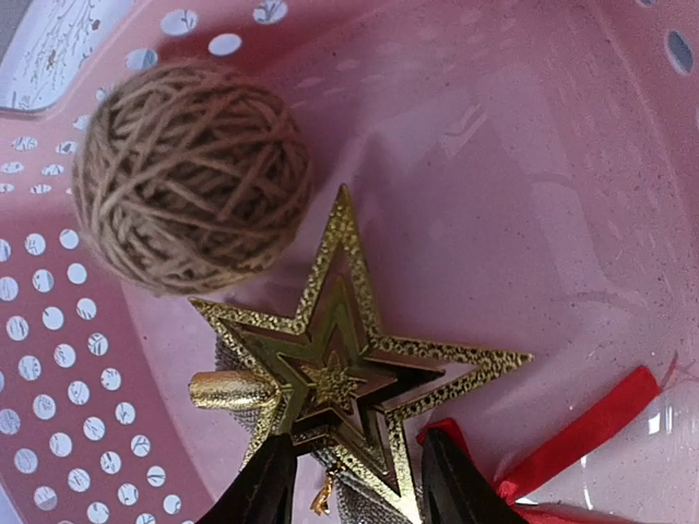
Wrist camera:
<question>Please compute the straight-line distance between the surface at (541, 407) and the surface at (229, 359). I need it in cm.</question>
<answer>Around 8.8 cm</answer>
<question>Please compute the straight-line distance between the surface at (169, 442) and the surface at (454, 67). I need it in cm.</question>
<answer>Around 17.0 cm</answer>
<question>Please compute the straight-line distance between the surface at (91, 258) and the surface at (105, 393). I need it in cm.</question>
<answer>Around 5.5 cm</answer>
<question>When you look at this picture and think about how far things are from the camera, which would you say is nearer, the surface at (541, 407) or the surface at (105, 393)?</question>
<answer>The surface at (541, 407)</answer>
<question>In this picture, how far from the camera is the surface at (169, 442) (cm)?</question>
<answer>Around 13.3 cm</answer>
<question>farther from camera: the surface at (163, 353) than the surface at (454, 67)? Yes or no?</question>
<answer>Yes</answer>
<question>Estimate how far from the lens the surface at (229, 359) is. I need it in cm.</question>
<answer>Around 10.5 cm</answer>
